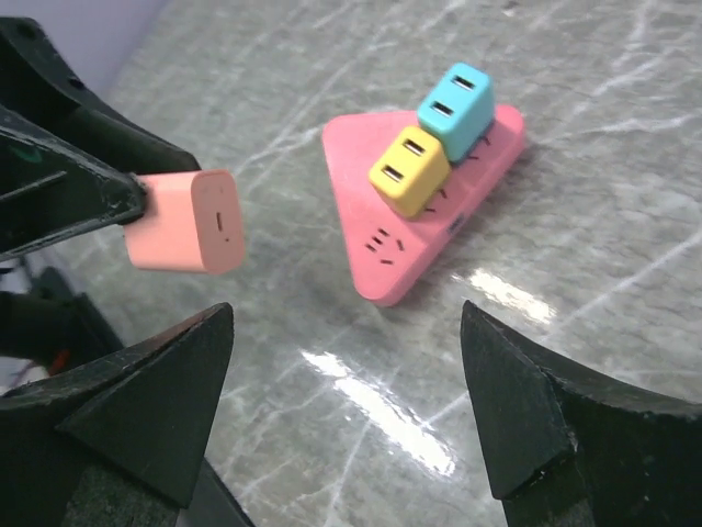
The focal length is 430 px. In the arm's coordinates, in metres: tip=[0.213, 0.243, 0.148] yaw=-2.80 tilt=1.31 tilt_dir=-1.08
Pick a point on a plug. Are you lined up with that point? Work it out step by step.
Plug: pixel (456, 112)
Spot straight below the gripper: (464, 368)
Error right in the image ≈ 0.033 m
Error up in the image ≈ 0.119 m
Image right, in the arm's axes = (cos(yaw), sin(yaw)) = (cos(-2.80), sin(-2.80)) = (-0.942, -0.335)
Image up, in the arm's axes = (-sin(yaw), cos(yaw)) = (0.335, -0.942)
Move = error right * image right + error up * image up = 0.033 * (-0.942, -0.335) + 0.119 * (0.335, -0.942) = (0.009, -0.123) m
Target = tip + move = (0.213, 0.243) + (0.009, -0.123) = (0.222, 0.120) m
Length of the move = sqrt(0.009^2 + (-0.123)^2) = 0.123 m
Lined up (within 0.02 m)? 0.123 >= 0.02, so no
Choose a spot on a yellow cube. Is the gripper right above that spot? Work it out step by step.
Yellow cube: pixel (412, 169)
Spot straight below the gripper: (464, 368)
Error right in the image ≈ 0.006 m (measured in the arm's xy plane; from this camera angle, the point appears left of the landing spot)
Error up in the image ≈ 0.092 m
Image right, in the arm's axes = (cos(yaw), sin(yaw)) = (cos(-2.80), sin(-2.80)) = (-0.942, -0.335)
Image up, in the arm's axes = (-sin(yaw), cos(yaw)) = (0.335, -0.942)
Move = error right * image right + error up * image up = 0.006 * (-0.942, -0.335) + 0.092 * (0.335, -0.942) = (0.025, -0.089) m
Target = tip + move = (0.213, 0.243) + (0.025, -0.089) = (0.238, 0.154) m
Length of the move = sqrt(0.025^2 + (-0.089)^2) = 0.092 m
Lined up (within 0.02 m)? 0.092 >= 0.02, so no
